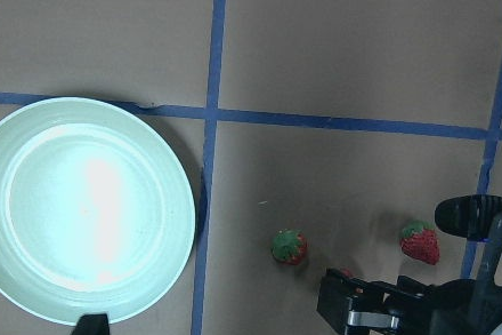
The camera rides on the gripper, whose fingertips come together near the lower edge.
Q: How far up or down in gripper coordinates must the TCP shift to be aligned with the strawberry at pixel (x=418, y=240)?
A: 5.4cm down
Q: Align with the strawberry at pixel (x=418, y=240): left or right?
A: right
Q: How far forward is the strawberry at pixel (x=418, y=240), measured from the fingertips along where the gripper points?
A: about 28.0cm
